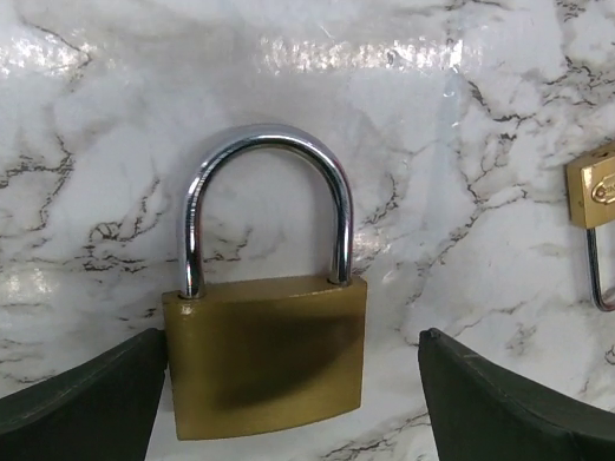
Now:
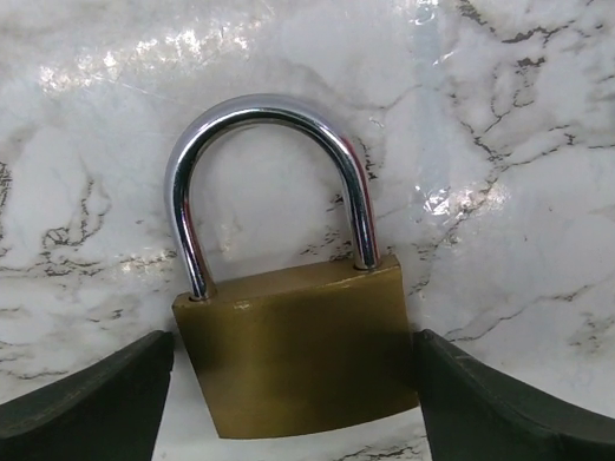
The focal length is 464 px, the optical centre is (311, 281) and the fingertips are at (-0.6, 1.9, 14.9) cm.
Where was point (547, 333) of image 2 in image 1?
[493, 338]
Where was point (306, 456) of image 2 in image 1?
[297, 454]
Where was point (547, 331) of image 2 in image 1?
[494, 337]
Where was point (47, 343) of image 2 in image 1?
[64, 343]
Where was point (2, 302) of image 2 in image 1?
[24, 296]
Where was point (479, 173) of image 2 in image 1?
[467, 212]
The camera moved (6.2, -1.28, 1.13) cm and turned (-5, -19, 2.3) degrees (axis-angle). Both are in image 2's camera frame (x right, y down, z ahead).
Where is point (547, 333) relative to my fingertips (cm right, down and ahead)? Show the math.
Match in image 1: (493, 338)
Lens distortion: small
With the camera's turn undone = (493, 338) rotated by (5, 19, -2.3) degrees = (706, 292)
Disparity in x = 706 - 547 = 159 px
Pixels from centre = 706 - 311 = 395 px
Depth = (focal length * move right - pixels from centre * move ahead) / disparity = (464 * 6.2 - 395 * 1.13) / 159 = (2876.8 - 446.35) / 159 = 2430.45 / 159 = 15.3 cm
Right of the camera = (x - centre x) * depth / focal length = (547 - 311) * 15.3 / 464 = 7.8 cm
Down from the camera = (y - centre y) * depth / focal length = (333 - 281) * 15.3 / 464 = 1.7 cm
From the fingertips = (right, down, depth) - fingertips = (7.8, 1.7, 15.3) - (-0.6, 1.9, 14.9) = (8.4, -0.2, 0.4) cm
Between the fingers? no
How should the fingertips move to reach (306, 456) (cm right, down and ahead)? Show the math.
Match in image 1: (297, 454)
Lens distortion: small
With the camera's turn undone = (297, 454) rotated by (5, 19, -2.3) degrees = (460, 413)
Disparity in x = 460 - 306 = 154 px
Pixels from centre = 460 - 311 = 149 px
Depth = (focal length * move right - pixels from centre * move ahead) / disparity = (464 * 6.2 - 149 * 1.13) / 154 = (2876.8 - 168.37) / 154 = 2708.43 / 154 = 17.6 cm
Right of the camera = (x - centre x) * depth / focal length = (306 - 311) * 17.6 / 464 = -0.2 cm
Down from the camera = (y - centre y) * depth / focal length = (456 - 281) * 17.6 / 464 = 6.6 cm
From the fingertips = (right, down, depth) - fingertips = (-0.2, 6.6, 17.6) - (-0.6, 1.9, 14.9) = (0.4, 4.7, 2.7) cm
Between the fingers? no
